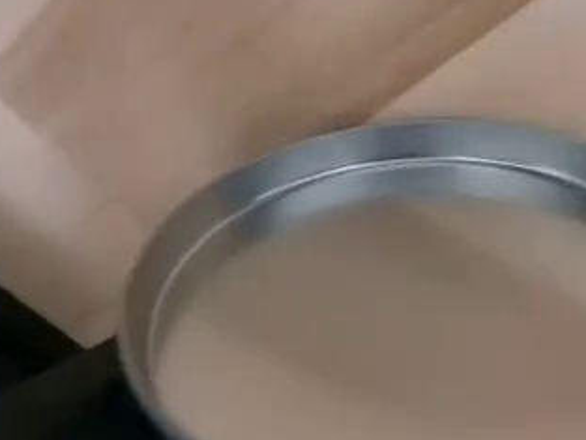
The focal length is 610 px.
Looking through the camera, the can located at (431, 321) is about 8.1 centimeters away.
From the viewpoint of this photo, point (0, 403) is 7.0 centimeters away.
Between point (62, 68) and point (553, 381), the one closer to the camera is point (553, 381).
The depth of point (298, 53) is 9.7 centimeters.
In this image, the depth of point (330, 0) is roughly 9.2 centimeters.
The distance from point (553, 381) to the can located at (431, 321) is 1.7 centimeters.
